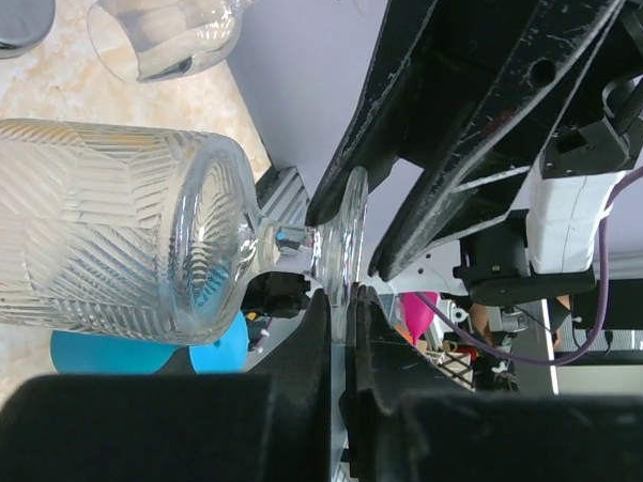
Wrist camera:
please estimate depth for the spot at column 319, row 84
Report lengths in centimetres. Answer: 79.6 cm.
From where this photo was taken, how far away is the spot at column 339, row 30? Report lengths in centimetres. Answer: 73.1 cm.
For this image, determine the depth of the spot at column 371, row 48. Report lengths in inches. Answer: 28.8 in.
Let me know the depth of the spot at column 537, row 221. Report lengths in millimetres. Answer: 397 mm.
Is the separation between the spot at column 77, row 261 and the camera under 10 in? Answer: Yes.
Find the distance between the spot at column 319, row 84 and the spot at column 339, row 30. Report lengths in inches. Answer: 3.9 in.
